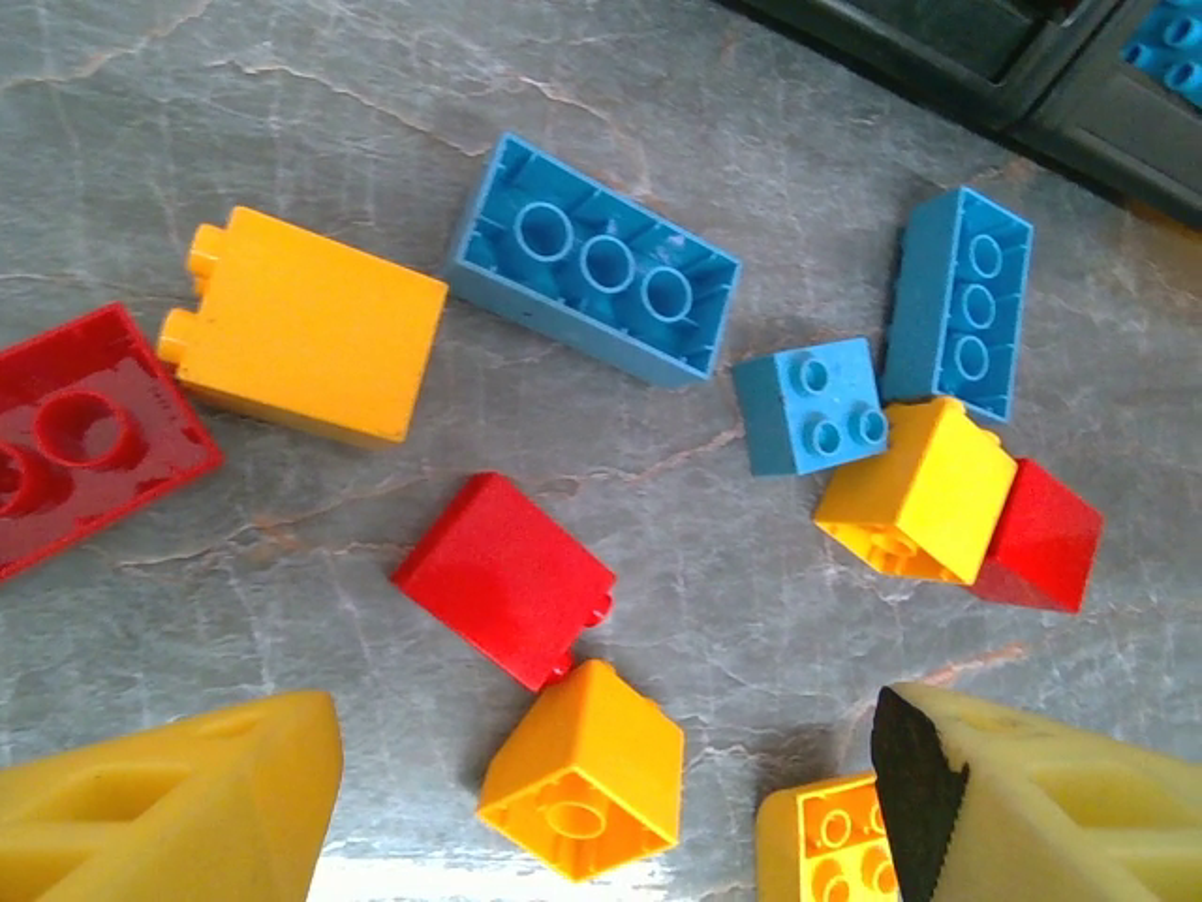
**Width of the orange brick at (583, 771) please. (in centimetres) Return JSON.**
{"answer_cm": 4.2}

**How far is the red brick at (504, 574) from where the picture was taken (centimetres)? Return JSON.**
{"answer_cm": 15.8}

